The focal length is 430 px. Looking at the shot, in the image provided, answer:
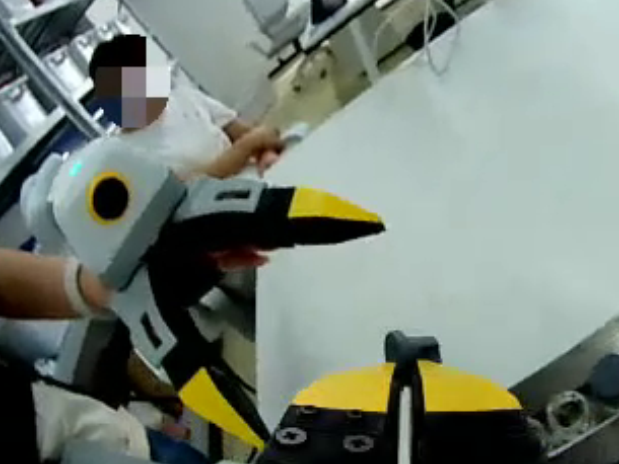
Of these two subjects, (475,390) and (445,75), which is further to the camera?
(445,75)

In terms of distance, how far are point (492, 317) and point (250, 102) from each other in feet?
13.025

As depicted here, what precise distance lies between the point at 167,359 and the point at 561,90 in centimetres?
37.7

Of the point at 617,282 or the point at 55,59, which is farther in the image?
the point at 55,59

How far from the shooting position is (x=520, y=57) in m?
0.400

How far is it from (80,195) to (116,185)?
2.2 cm

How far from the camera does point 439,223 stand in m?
0.345

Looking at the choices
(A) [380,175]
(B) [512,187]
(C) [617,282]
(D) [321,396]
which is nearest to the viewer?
(D) [321,396]

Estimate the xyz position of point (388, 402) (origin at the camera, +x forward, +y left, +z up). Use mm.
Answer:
(88, -16, -38)

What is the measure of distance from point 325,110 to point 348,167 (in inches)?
100.76

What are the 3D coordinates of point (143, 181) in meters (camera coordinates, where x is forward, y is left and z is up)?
(0.231, 0.095, 0.025)

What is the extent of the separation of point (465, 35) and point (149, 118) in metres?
0.932

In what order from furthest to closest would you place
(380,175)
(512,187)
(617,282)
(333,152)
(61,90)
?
1. (61,90)
2. (333,152)
3. (380,175)
4. (512,187)
5. (617,282)

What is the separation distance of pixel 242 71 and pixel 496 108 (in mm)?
4323

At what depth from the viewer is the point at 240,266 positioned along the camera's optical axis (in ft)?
0.996

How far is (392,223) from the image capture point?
1.277ft

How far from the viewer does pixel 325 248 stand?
0.443 m

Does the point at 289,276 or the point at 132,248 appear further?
the point at 289,276

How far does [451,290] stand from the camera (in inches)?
11.66

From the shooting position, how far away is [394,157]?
45.6cm

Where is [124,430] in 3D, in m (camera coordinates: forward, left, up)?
(0.324, 0.167, -0.176)

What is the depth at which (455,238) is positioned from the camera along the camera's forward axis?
12.72 inches

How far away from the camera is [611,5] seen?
33.3 centimetres
